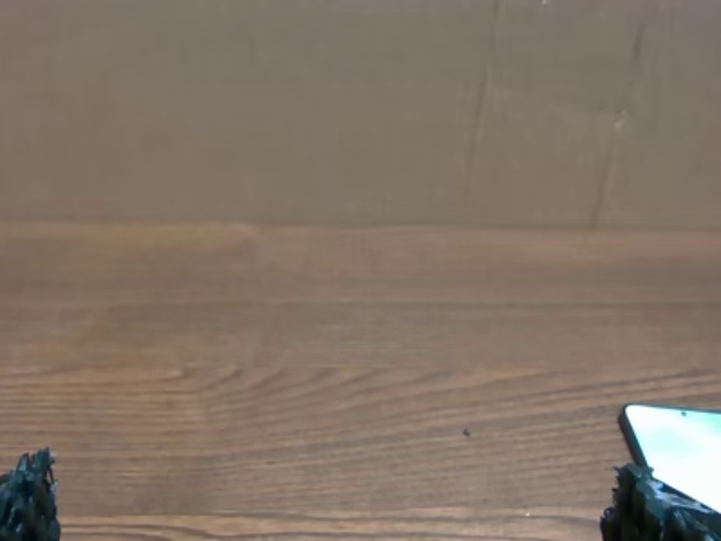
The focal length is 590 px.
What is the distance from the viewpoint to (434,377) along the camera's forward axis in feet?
1.28

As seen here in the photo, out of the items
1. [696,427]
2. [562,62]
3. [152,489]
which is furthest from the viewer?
[562,62]

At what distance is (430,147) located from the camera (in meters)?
0.58

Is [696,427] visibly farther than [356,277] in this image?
No

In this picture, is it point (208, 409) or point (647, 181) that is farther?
point (647, 181)

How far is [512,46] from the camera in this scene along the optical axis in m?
0.55

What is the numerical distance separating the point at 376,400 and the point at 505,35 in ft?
1.19

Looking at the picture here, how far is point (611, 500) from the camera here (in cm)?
30.8

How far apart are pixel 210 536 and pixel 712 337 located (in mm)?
393

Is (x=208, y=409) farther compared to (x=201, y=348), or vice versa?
(x=201, y=348)

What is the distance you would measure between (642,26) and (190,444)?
1.731ft

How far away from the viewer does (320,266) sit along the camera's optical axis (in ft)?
1.72

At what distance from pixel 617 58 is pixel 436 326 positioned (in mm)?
322

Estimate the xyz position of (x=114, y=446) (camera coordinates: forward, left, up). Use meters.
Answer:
(0.322, 0.139, -0.099)

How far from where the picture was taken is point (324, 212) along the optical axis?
1.973 ft

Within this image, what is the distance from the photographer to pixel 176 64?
52.7cm

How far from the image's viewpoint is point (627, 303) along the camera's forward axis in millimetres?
494

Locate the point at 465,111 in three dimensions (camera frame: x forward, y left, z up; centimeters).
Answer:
(57.0, -9.9, 15.1)

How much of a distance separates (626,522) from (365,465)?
0.777 feet

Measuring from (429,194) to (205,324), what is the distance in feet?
0.91

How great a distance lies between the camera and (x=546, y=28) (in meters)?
0.54

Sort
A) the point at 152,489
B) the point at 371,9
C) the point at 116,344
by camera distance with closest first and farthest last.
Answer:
the point at 152,489 → the point at 116,344 → the point at 371,9

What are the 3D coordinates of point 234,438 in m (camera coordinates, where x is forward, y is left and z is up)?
(0.333, 0.073, -0.097)
